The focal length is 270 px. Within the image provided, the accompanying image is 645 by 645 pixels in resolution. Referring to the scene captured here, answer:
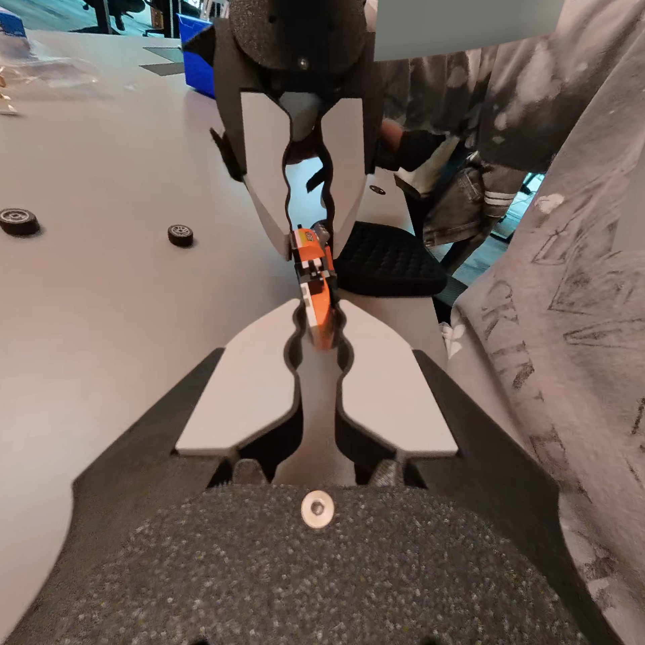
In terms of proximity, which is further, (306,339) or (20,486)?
(306,339)

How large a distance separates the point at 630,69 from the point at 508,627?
0.317m

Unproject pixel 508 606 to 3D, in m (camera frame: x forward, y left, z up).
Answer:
(0.039, -0.027, -0.041)

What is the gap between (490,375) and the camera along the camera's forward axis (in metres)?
0.219

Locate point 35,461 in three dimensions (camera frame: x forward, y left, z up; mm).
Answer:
(126, 134, -65)

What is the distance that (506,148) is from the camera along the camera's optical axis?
30.3 centimetres

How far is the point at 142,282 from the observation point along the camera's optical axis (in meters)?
0.211

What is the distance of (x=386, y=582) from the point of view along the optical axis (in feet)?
0.135

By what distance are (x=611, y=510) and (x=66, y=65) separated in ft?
2.255

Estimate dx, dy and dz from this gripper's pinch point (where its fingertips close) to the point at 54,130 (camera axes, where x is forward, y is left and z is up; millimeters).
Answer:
(159, 298, 206)

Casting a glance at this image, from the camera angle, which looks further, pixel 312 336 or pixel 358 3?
pixel 358 3

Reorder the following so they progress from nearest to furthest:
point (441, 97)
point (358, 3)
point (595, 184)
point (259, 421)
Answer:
point (259, 421) < point (358, 3) < point (595, 184) < point (441, 97)

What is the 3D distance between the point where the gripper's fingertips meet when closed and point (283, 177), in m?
0.083

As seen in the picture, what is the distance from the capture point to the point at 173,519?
0.154ft

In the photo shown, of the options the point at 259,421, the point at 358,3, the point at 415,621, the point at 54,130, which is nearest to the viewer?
the point at 415,621

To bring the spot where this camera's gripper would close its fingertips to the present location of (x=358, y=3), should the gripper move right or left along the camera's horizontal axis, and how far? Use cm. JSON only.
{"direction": "right", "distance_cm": 2.1}

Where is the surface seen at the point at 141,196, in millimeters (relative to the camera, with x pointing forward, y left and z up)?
(279, 186, 130)

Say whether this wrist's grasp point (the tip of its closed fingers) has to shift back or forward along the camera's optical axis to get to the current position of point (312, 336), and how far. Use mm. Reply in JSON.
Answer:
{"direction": "back", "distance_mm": 23}

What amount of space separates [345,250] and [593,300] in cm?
21.0

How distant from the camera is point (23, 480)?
121 millimetres

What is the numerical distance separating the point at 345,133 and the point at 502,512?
18.7 cm

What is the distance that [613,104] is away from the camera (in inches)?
7.52

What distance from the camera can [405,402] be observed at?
75 mm

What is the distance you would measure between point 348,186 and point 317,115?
0.060 m

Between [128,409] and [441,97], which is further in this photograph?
[441,97]

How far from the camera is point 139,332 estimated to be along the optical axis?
0.603ft

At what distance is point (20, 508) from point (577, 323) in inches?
12.11
